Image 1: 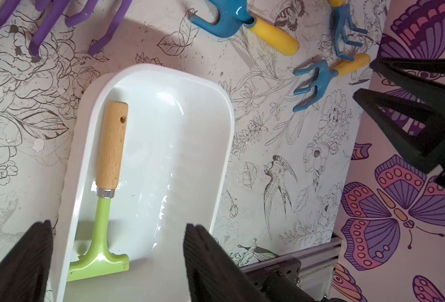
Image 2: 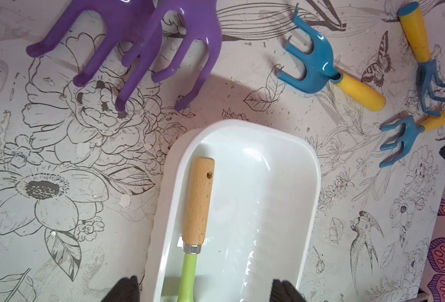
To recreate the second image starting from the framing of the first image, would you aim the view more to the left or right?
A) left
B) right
A
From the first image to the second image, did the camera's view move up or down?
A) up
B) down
A
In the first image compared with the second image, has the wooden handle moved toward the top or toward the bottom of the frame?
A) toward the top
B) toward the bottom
A
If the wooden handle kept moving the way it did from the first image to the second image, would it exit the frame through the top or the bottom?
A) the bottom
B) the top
A
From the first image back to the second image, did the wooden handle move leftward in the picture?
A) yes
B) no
B
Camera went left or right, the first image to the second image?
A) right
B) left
B
